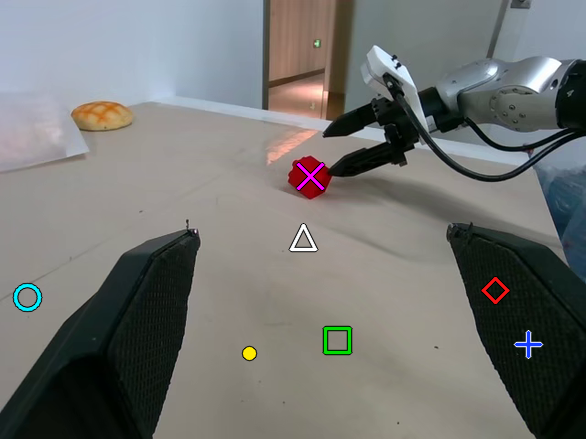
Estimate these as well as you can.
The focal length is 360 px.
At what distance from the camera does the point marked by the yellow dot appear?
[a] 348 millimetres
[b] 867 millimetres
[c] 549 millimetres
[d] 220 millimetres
[d]
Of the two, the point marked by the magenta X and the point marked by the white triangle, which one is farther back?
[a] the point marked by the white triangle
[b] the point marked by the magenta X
[b]
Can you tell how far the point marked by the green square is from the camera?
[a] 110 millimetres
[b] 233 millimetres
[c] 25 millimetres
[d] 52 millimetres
[b]
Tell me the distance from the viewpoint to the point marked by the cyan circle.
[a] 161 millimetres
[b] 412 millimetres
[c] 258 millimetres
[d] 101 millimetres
[c]
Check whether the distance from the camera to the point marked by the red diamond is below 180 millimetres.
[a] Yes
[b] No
[a]
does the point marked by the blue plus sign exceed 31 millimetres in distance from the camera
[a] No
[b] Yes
[b]
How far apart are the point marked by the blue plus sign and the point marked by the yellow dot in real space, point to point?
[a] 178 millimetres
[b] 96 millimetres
[a]
